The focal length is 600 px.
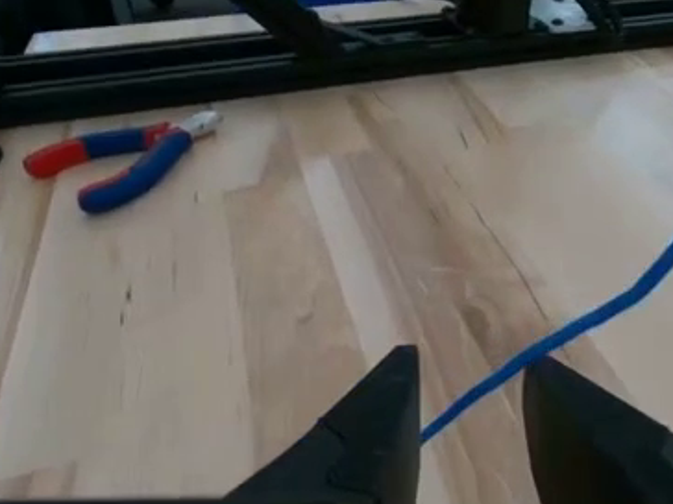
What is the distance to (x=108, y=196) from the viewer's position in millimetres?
319

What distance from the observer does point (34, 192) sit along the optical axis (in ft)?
1.120

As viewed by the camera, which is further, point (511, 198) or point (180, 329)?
point (511, 198)

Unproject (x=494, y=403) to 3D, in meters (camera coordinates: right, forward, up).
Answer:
(0.056, 0.205, -0.054)

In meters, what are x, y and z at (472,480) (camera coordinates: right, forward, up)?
(0.043, 0.183, -0.073)

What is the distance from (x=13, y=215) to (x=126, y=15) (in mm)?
2069

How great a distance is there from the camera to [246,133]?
37.9 cm

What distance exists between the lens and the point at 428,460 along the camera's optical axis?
7.50 inches

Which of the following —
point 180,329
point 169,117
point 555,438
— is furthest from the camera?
point 169,117

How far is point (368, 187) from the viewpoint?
32.3 cm

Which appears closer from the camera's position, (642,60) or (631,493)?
(631,493)

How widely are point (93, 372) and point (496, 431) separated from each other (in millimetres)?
151

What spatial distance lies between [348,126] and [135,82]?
0.141 metres

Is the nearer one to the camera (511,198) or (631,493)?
(631,493)

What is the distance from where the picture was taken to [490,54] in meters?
0.435

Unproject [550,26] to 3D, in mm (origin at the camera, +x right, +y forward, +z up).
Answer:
(161, 438, 170)

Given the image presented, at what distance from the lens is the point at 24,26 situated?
2250mm

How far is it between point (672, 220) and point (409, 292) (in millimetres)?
141

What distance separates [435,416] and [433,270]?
3.11 inches

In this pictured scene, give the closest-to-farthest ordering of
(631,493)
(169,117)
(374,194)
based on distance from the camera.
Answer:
(631,493), (374,194), (169,117)

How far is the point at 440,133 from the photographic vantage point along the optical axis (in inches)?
14.32

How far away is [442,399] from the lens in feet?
0.686

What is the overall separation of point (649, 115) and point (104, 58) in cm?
36.9
